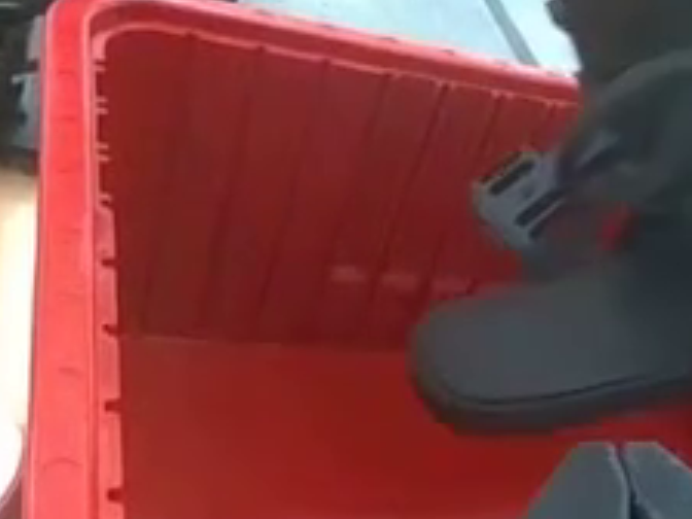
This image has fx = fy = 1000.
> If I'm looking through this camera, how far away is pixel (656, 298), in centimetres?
~38.6 centimetres
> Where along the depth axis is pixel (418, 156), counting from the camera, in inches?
~21.6 inches
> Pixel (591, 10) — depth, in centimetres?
~34.1 centimetres
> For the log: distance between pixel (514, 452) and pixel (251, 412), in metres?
~0.163 metres
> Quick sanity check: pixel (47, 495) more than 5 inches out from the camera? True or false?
true
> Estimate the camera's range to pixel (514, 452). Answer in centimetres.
~60.8 centimetres
